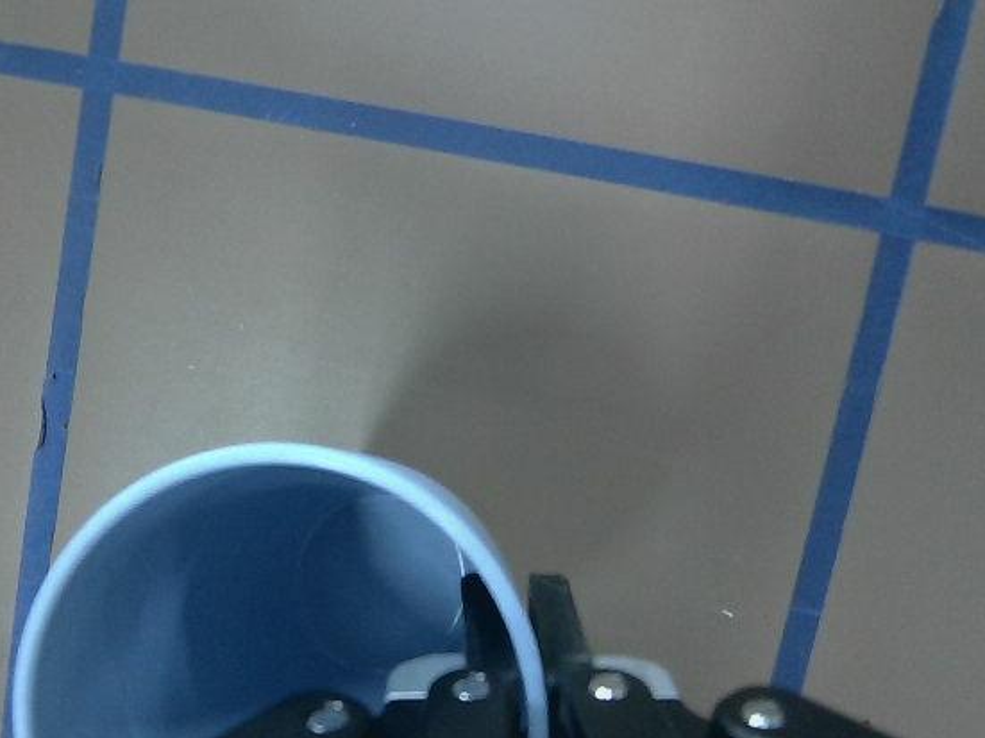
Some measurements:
### how far do I still have to push forward to be even with the cup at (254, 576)
Use cm.
5.4

### Is the cup left or right of the gripper, and by how much? Use cm.
left by 6.5

